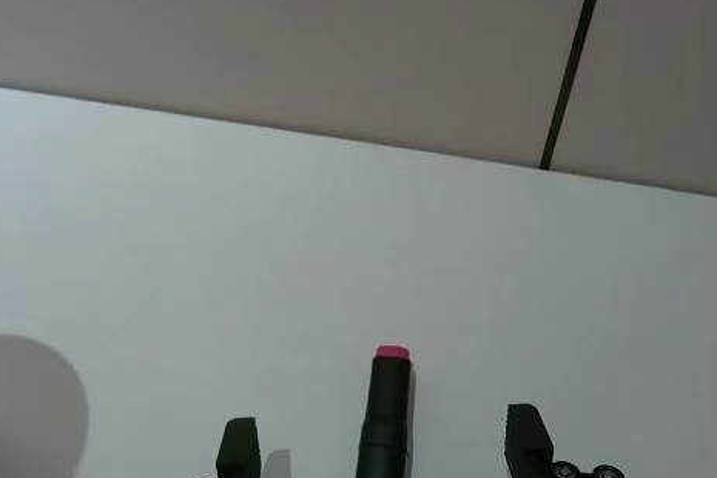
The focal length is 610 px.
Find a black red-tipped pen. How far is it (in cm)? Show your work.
Position in the image: (386, 412)
Edge pixels: (358, 450), (410, 456)
Size in pixels = √((410 - 358)² + (456 - 450)²) = 52 px
Real size ≈ 1.7 cm
Depth = focal length × real size / size in pixels = 610 × 1.7 / 52 = 19.9 cm
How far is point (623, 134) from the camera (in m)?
0.26
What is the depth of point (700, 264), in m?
0.25
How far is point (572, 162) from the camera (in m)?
0.28
